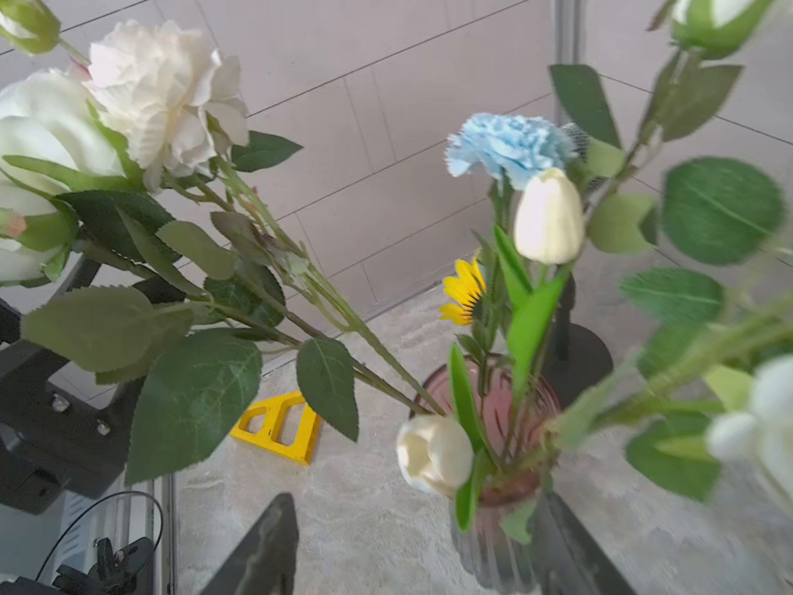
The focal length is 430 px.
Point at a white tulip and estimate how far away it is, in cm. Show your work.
Location: (550, 217)
Edge pixels: (514, 216), (584, 216)
Size in pixels = 584 - 514 = 70 px
Physical size ~ 3.3 cm
Distance from the camera = focal length * physical size / size in pixels = 430 * 3.3 / 70 = 20.3 cm
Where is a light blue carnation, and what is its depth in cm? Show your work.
Location: (510, 145)
Edge pixels: (449, 136), (568, 162)
Size in pixels = sqrt((568 - 449)**2 + (162 - 136)**2) = 122 px
Physical size ~ 6.5 cm
Distance from the camera = focal length * physical size / size in pixels = 430 * 6.5 / 122 = 22.9 cm
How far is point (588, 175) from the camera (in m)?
0.233
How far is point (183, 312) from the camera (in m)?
0.194
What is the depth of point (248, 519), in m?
0.494
